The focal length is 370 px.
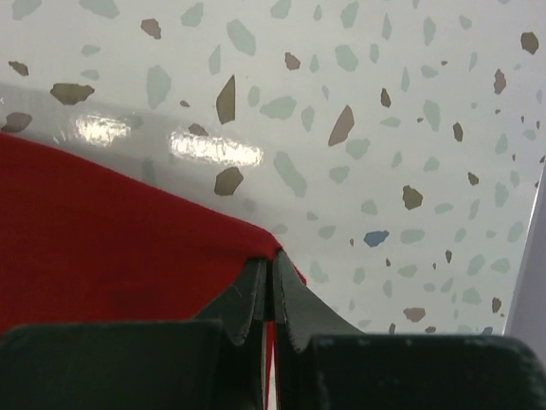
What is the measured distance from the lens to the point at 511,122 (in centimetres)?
28.1

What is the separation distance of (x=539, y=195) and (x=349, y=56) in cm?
21.3

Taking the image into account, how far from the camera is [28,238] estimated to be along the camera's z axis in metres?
0.182

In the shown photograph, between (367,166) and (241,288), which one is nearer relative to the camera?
(241,288)

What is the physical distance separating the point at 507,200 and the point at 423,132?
10.0 cm

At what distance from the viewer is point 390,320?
270 millimetres

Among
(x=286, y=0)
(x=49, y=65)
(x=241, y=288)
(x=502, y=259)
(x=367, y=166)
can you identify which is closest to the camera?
(x=241, y=288)

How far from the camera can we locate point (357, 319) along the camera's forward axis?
0.261 metres

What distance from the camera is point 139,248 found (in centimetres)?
19.3

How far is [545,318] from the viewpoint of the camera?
32.9 centimetres

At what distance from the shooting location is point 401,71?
9.61 inches

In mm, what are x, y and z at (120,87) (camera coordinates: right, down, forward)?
(-78, -60, 192)

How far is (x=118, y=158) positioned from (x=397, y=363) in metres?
0.192

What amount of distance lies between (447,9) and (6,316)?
320mm

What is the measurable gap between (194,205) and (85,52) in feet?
0.303

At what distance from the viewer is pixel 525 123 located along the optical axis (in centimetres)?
28.6

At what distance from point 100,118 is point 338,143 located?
0.453 ft

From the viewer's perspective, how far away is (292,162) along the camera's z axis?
228 millimetres

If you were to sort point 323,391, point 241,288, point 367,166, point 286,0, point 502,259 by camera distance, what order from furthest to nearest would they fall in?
point 502,259
point 367,166
point 286,0
point 241,288
point 323,391

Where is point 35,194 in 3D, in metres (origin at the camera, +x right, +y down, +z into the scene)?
(-0.114, -0.005, 0.178)

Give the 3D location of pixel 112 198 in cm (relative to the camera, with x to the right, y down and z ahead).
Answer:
(-7.9, -0.3, 18.3)

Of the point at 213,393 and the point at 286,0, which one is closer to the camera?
the point at 213,393

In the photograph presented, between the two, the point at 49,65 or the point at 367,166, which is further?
the point at 367,166
